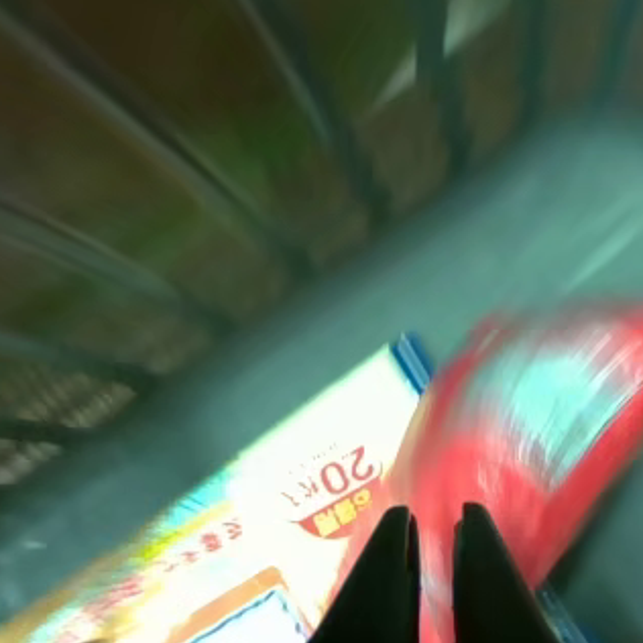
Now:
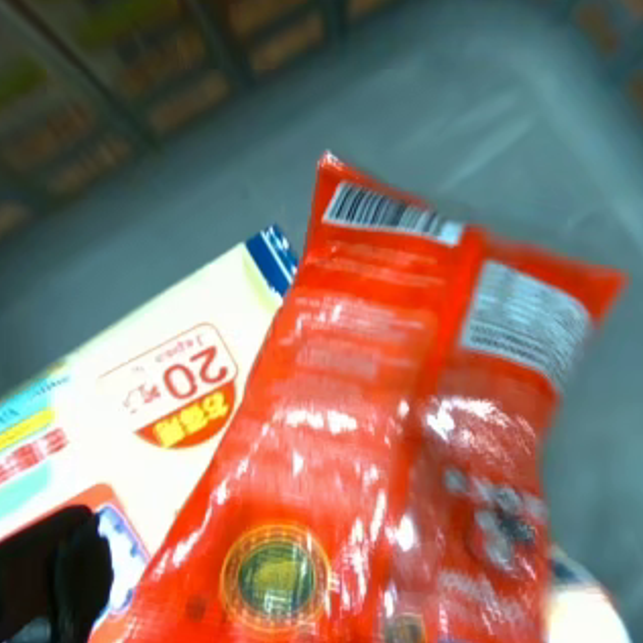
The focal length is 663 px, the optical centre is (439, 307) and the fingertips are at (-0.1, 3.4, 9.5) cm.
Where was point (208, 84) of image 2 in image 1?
[352, 220]
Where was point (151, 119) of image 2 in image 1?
[309, 253]
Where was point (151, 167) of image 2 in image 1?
[307, 295]
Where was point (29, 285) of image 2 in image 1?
[211, 394]
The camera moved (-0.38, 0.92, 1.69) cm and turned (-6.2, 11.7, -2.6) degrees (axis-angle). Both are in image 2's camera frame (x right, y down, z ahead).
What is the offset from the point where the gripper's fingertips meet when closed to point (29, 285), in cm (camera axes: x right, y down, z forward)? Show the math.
In image 1: (211, 394)
Lens distortion: small
Corrected for the turn = (211, 394) rotated by (6.2, -11.7, 2.6) degrees = (46, 312)
Shift in y = 312 − 285 = 27 px
Pixels from centre = 312 − 307 = 5 px
Depth = (focal length × move down − pixels from centre × move ahead) / shift = (663 × 0.92 − 5 × 1.69) / 27 = (609.96 − 8.45) / 27 = 601.51 / 27 = 22.3 cm
Right of the camera = (x − centre x) × depth / focal length = (29 − 439) × 22.3 / 663 = -13.8 cm
Down from the camera = (y − centre y) × depth / focal length = (285 − 307) × 22.3 / 663 = -0.7 cm
From the fingertips = (right, down, depth) − fingertips = (-13.8, -0.7, 22.3) − (-0.1, 3.4, 9.5) = (-13.7, -4.1, 12.8) cm
Would the fingertips close on that exact spot? no
